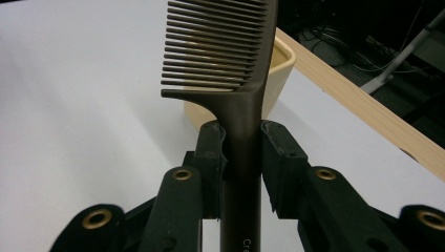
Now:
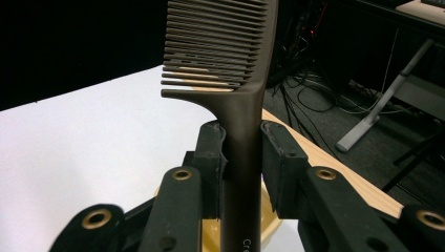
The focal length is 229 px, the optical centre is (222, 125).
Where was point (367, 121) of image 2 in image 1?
[380, 79]
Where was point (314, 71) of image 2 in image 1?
[332, 26]
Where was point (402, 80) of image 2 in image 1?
[426, 35]
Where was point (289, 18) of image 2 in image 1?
out of view
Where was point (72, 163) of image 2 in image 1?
[104, 47]
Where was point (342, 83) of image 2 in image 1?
[360, 37]
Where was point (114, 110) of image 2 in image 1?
[138, 11]
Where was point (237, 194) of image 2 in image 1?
on the gripper
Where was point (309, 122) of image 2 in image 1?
hidden
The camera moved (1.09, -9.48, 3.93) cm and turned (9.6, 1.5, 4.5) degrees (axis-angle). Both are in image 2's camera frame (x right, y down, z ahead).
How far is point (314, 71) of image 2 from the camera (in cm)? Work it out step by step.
Same point in image 1: (332, 26)
Lens distortion: small
Corrected for the turn = (332, 26) rotated by (-9.6, -1.5, -4.5) degrees = (313, 62)
Parallax in y = 62 - 71 = -9 px, too small to triangulate
Estimated depth ~ 184.6 cm
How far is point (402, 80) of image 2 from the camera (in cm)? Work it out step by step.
Same point in image 1: (426, 35)
Lens distortion: small
Corrected for the turn = (426, 35) rotated by (-9.6, -1.5, -4.5) degrees = (399, 64)
Parallax in y = 64 - 80 = -16 px
Pixels from centre = 64 - 125 = -61 px
Depth = (focal length * move down - pixels from centre * move ahead) / parallax = (229 * (-9.48) - (-61) * 3.93) / (-16) = (-2170.92 - (-239.73)) / (-16) = -1931.19 / (-16) = 120.7 cm
